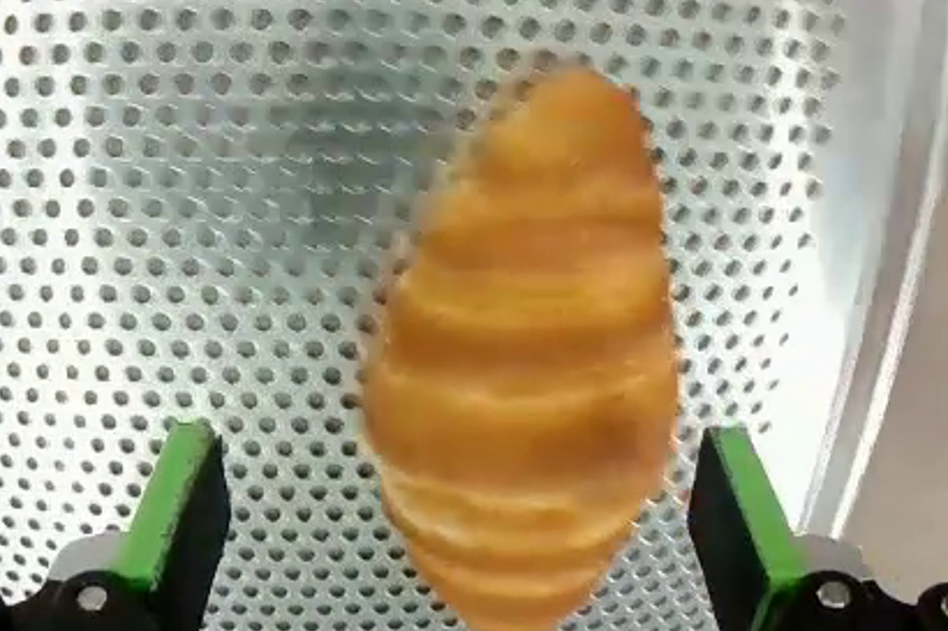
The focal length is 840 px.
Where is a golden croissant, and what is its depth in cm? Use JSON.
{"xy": [519, 380], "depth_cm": 15.5}
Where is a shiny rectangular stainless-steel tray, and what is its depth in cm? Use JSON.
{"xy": [98, 84], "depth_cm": 16.9}
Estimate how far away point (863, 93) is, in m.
0.19
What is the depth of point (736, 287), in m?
0.20
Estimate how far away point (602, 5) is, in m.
0.18
